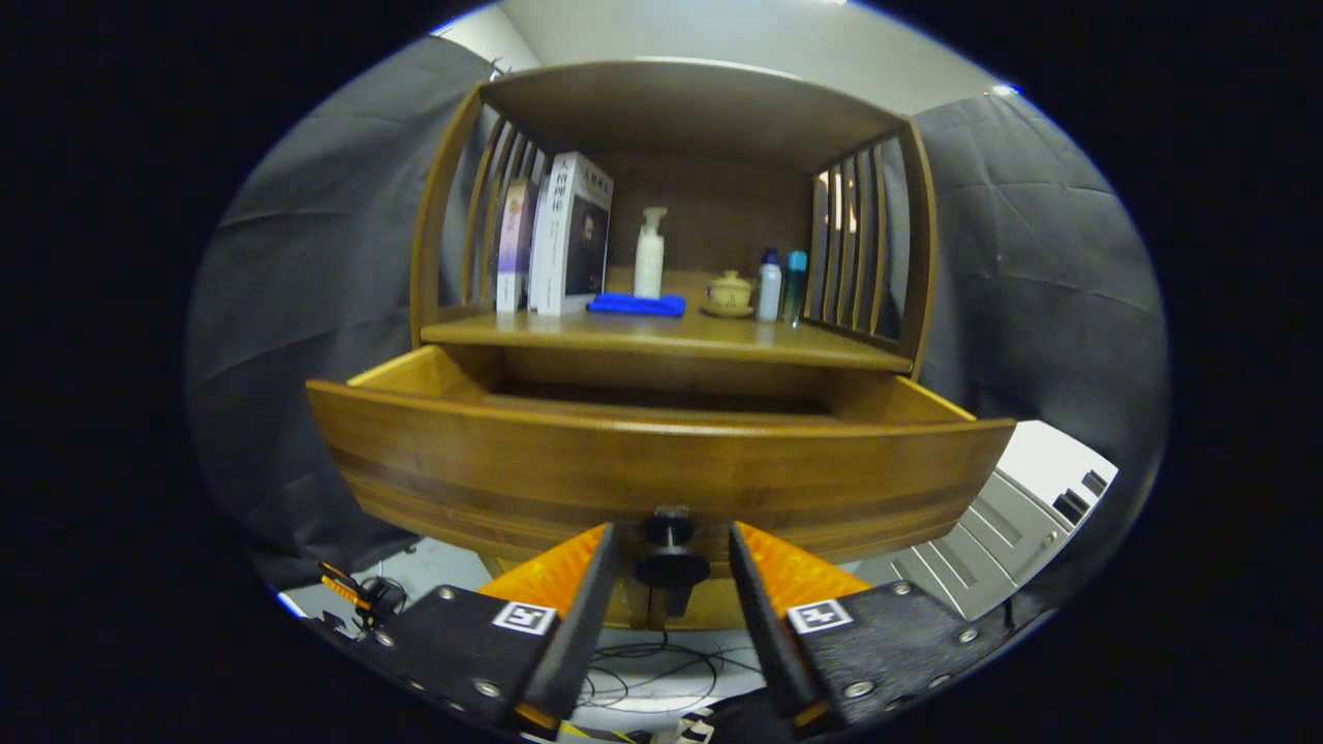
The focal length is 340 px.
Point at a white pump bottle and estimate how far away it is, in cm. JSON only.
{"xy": [649, 253], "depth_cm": 50.1}
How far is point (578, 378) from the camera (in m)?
0.51
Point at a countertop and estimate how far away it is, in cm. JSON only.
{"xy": [662, 336], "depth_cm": 32.1}
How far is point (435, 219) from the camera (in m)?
0.25
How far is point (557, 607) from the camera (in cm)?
7.7
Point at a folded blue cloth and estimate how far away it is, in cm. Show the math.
Pixel: (637, 305)
Opposite edges: (588, 303), (685, 306)
Apparent size = sqrt((685 - 588)^2 + (306 - 303)^2) = 97 px
True size: about 14.3 cm
Depth = focal length * true size / apparent size = 340 * 14.3 / 97 = 50.1 cm
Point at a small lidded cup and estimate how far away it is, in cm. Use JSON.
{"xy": [730, 293], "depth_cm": 50.5}
